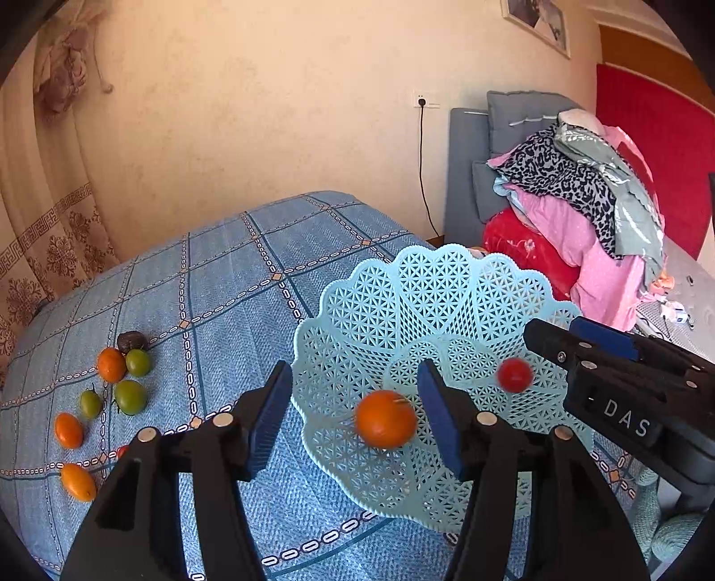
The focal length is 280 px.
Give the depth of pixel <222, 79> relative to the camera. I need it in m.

Close to 0.700 metres.

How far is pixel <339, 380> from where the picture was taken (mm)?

Somewhere near 179 millimetres.

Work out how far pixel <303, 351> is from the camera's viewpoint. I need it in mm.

Pixel <303, 351> sits about 167 millimetres away.

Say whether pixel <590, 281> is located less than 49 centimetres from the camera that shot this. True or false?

False

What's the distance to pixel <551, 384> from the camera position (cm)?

It's roughly 16.6 centimetres from the lens.

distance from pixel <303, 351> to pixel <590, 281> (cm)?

roughly 114.1 centimetres

